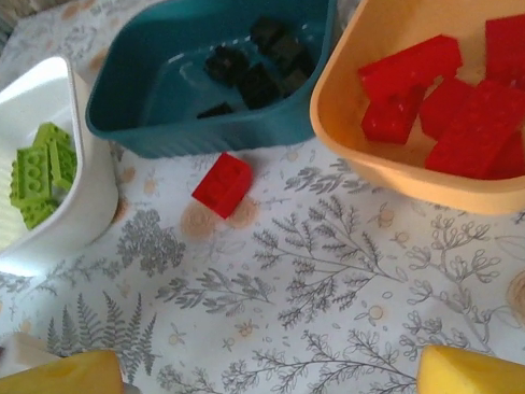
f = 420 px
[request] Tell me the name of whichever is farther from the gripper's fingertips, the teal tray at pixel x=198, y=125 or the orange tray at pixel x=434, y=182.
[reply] teal tray
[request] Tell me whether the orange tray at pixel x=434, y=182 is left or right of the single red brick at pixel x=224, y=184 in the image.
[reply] right
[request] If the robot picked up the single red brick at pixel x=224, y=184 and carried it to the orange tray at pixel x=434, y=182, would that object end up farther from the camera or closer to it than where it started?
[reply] closer
